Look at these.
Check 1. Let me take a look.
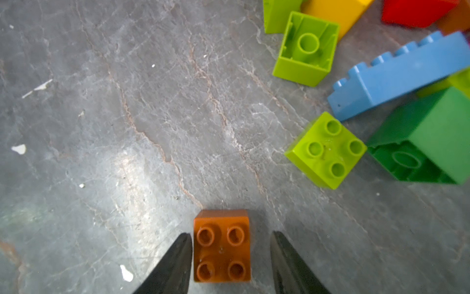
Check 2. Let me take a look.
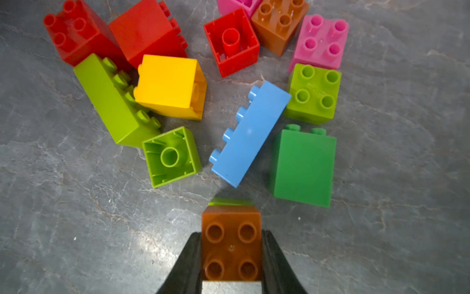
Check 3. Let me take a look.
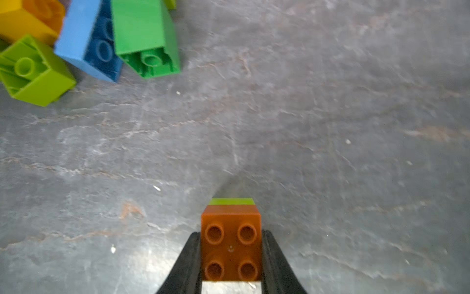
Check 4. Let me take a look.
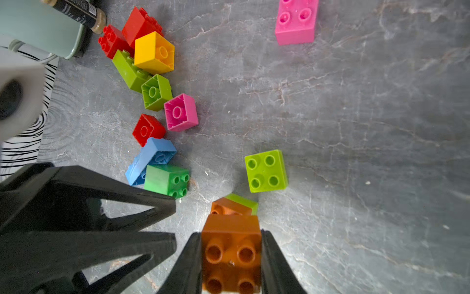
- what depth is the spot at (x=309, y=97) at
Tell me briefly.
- Looks like 5.9 inches.
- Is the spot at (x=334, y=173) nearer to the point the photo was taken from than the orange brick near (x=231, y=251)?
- nope
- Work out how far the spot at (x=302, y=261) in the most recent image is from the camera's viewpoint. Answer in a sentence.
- I'd estimate 5.8 inches.
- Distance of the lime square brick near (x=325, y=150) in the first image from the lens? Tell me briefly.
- Approximately 3.8 inches.
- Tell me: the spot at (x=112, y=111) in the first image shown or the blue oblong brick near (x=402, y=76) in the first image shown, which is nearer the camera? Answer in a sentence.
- The blue oblong brick near (x=402, y=76) in the first image shown is nearer the lens.
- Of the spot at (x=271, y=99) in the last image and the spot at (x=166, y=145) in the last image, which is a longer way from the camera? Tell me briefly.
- The spot at (x=166, y=145) in the last image, by depth.
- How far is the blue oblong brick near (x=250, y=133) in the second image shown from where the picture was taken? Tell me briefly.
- Depth: 4.0 inches.
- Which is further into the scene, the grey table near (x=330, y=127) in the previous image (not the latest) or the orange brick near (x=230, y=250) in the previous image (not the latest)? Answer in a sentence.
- The grey table is the more distant one.
